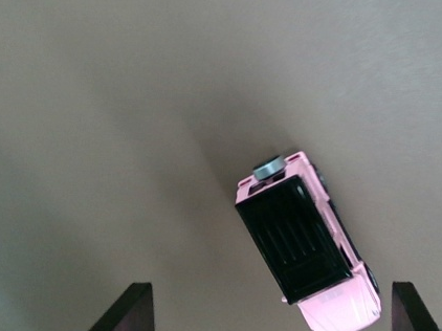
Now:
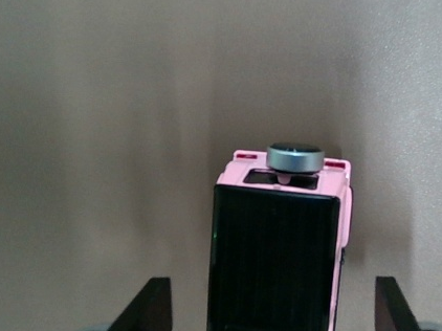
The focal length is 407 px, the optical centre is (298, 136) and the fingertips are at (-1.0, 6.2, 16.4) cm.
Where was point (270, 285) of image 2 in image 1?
[293, 238]
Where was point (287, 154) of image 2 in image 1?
[263, 168]
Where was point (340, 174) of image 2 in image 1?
[298, 161]
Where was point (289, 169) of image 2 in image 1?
[269, 175]
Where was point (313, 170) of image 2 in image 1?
[281, 167]
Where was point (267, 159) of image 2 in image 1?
[255, 177]
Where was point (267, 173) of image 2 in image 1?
[259, 184]
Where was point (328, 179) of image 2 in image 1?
[291, 168]
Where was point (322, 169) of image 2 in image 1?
[286, 164]
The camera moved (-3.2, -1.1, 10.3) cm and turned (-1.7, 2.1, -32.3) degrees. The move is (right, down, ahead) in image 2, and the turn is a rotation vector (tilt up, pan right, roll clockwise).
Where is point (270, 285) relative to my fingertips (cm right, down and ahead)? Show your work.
Match in image 1: (293, 238)
Lens distortion: small
With the camera's turn undone = (293, 238) rotated by (1.7, -2.1, 32.3) degrees = (229, 204)
Parallax in y = 204 − 285 = -81 px
Pixels from centre = 204 − 136 = 68 px
Depth = (focal length × move down − pixels from centre × move ahead) ÷ parallax = (407 × (-1.1) − 68 × 10.3) ÷ (-81) = (-447.7 − 700.4) ÷ (-81) = -1148.1 ÷ (-81) = 14.2 cm
Right of the camera = (x − centre x) × depth ÷ focal length = (270 − 298) × 14.2 ÷ 407 = -1.0 cm
Down from the camera = (y − centre y) × depth ÷ focal length = (285 − 136) × 14.2 ÷ 407 = 5.2 cm
Offset = (right, down, depth) − fingertips = (-1.0, 5.2, 14.2) − (-1.0, 6.2, 16.4) = (0.0, -1.0, -2.2) cm
Would the fingertips close on that exact spot? maybe
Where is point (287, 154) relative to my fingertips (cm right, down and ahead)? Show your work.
Match in image 1: (263, 168)
Lens distortion: small
With the camera's turn undone = (263, 168) rotated by (1.7, -2.1, 32.3) degrees = (240, 129)
Parallax in x = 240 − 287 = -47 px
Pixels from centre = 240 − 298 = -58 px
Depth = (focal length × move right − pixels from centre × move ahead) ÷ parallax = (407 × (-3.2) − (-58) × 10.3) ÷ (-47) = (-1302.4 − (-597.4)) ÷ (-47) = -705 ÷ (-47) = 15.0 cm
Right of the camera = (x − centre x) × depth ÷ focal length = (287 − 298) × 15.0 ÷ 407 = -0.4 cm
Down from the camera = (y − centre y) × depth ÷ focal length = (154 − 136) × 15.0 ÷ 407 = 0.7 cm
Offset = (right, down, depth) − fingertips = (-0.4, 0.7, 15.0) − (-1.0, 6.2, 16.4) = (0.6, -5.5, -1.4) cm
Would the fingertips close on that exact spot? no
